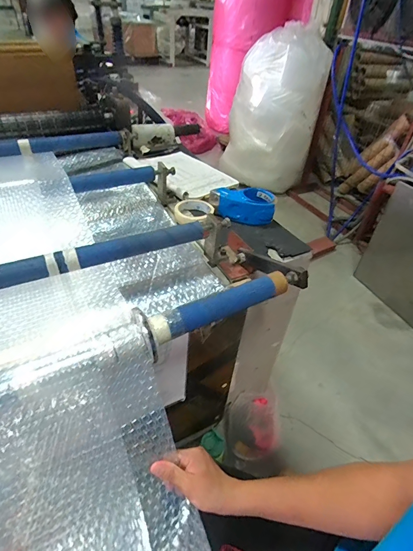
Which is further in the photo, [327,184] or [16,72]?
[327,184]

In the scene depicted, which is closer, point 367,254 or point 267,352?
point 267,352

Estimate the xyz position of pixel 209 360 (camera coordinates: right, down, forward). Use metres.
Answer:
(0.006, 0.198, 0.772)

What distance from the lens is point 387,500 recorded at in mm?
334

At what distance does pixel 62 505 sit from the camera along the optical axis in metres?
0.379

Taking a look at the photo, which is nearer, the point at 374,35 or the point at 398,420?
the point at 398,420

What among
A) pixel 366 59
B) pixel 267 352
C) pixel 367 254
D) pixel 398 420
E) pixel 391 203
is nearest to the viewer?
pixel 267 352

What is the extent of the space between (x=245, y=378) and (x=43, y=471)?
0.686m

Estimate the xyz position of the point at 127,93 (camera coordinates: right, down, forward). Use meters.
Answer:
(-0.271, -0.621, 1.126)

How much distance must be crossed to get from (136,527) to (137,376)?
0.165m

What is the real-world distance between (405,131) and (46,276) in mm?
2334

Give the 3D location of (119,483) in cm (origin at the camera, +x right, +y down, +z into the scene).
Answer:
(-10.4, 24.8, 39.4)

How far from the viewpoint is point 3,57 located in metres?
0.938

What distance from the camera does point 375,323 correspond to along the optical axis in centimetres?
164.2

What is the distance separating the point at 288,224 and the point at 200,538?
83.03 inches

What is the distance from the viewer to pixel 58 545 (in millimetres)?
366

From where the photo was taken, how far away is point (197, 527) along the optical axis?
0.413m

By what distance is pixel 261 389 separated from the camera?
1.020 metres

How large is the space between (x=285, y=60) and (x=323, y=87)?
38.5cm

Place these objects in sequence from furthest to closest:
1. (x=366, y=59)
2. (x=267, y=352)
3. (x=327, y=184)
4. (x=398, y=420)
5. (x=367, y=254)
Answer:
(x=327, y=184) > (x=366, y=59) > (x=367, y=254) > (x=398, y=420) > (x=267, y=352)

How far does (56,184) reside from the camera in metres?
0.683

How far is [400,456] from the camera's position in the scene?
1159 mm

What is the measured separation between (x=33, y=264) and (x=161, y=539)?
0.415 metres
